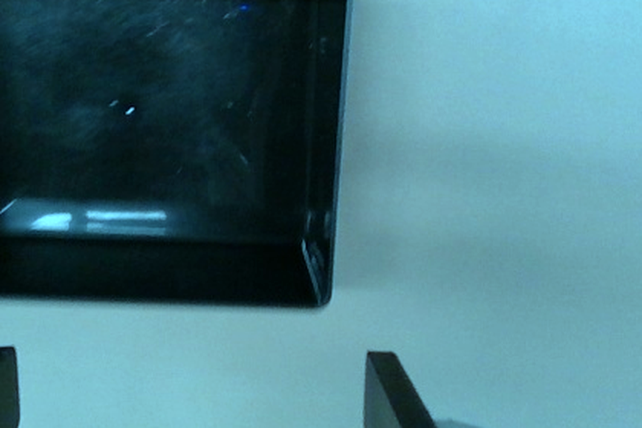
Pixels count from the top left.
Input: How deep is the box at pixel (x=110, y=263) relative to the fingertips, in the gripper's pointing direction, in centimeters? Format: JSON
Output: {"estimate_cm": 29.8}
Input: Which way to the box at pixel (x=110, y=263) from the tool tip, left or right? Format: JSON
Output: {"estimate": "left"}
